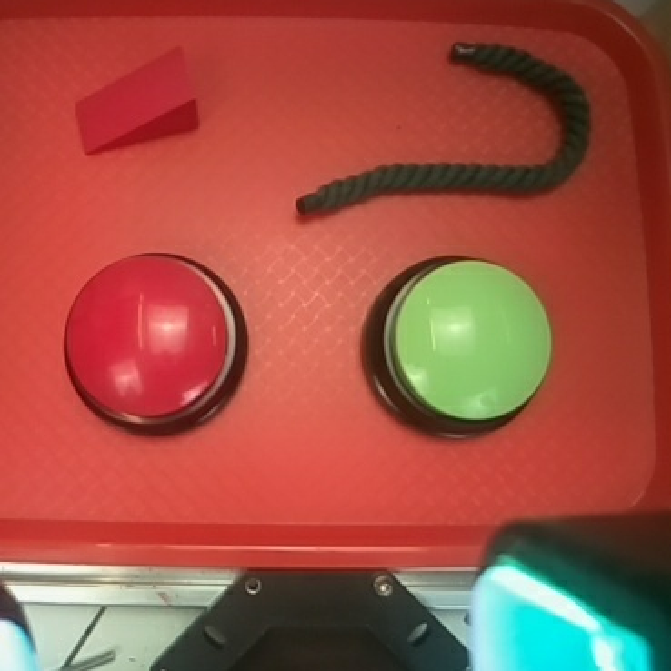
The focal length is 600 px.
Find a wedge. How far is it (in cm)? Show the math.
Location: (140, 104)
Edge pixels: (128, 74), (144, 141)
Span in the image = sqrt((144 - 128)^2 + (141 - 74)^2) = 69 px
Physical span ≈ 3.3 cm
Depth = focal length * physical span / span in the image = 600 * 3.3 / 69 = 28.7 cm
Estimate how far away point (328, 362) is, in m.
0.301
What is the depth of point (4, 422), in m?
0.296
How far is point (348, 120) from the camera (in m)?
0.308
